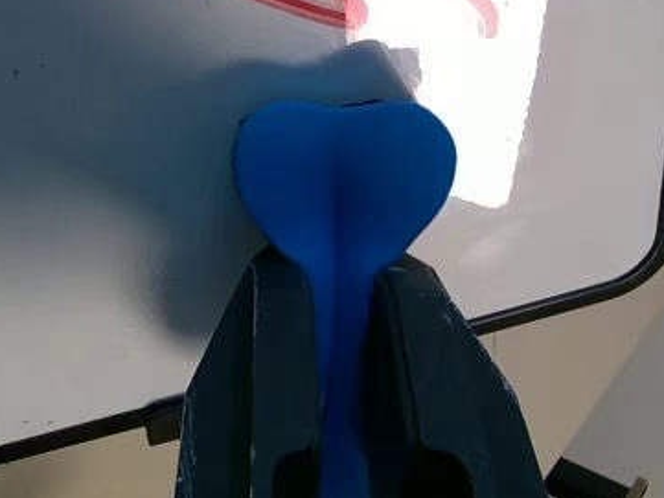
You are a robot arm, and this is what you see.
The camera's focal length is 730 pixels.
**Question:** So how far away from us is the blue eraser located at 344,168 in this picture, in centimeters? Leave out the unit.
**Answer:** 10.9

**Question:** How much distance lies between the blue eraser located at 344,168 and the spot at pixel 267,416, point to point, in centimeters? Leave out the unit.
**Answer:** 4.2

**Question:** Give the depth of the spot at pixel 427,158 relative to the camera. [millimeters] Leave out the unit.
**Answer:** 110

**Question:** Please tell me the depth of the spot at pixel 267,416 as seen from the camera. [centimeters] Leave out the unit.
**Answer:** 8.2

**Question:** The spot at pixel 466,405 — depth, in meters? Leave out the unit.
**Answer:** 0.086

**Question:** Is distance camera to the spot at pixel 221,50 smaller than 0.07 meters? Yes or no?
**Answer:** No

